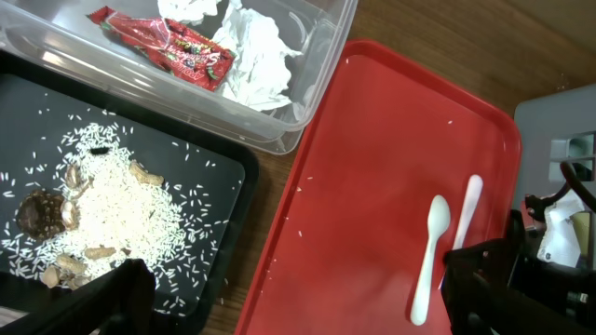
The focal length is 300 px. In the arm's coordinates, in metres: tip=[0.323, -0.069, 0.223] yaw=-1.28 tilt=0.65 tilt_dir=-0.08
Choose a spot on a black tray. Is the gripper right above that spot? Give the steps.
Black tray: pixel (28, 80)
Where the gripper would land: (238, 230)
Offset right in the picture: about -0.199 m
Offset up in the picture: about 0.138 m
Picture right, in the arm's axes = (cos(yaw), sin(yaw)) = (cos(-1.28), sin(-1.28)) = (0.287, -0.958)
Picture up, in the arm's axes = (-sin(yaw), cos(yaw)) = (0.958, 0.287)
Move = offset right * picture right + offset up * picture up = -0.199 * (0.287, -0.958) + 0.138 * (0.958, 0.287) = (0.075, 0.230) m
New position = tip + move = (0.323, -0.069) + (0.075, 0.230) = (0.398, 0.161) m
Length of the move = sqrt(0.075^2 + 0.230^2) = 0.242 m
Lined up (within 0.02 m)? 0.242 >= 0.02, so no
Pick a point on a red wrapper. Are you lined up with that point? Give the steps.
Red wrapper: pixel (182, 51)
Where the gripper would land: (238, 230)
Offset right in the picture: about -0.063 m
Offset up in the picture: about 0.176 m
Picture right, in the arm's axes = (cos(yaw), sin(yaw)) = (cos(-1.28), sin(-1.28)) = (0.287, -0.958)
Picture up, in the arm's axes = (-sin(yaw), cos(yaw)) = (0.958, 0.287)
Move = offset right * picture right + offset up * picture up = -0.063 * (0.287, -0.958) + 0.176 * (0.958, 0.287) = (0.151, 0.111) m
New position = tip + move = (0.323, -0.069) + (0.151, 0.111) = (0.474, 0.042) m
Length of the move = sqrt(0.151^2 + 0.111^2) = 0.187 m
Lined up (within 0.02 m)? 0.187 >= 0.02, so no
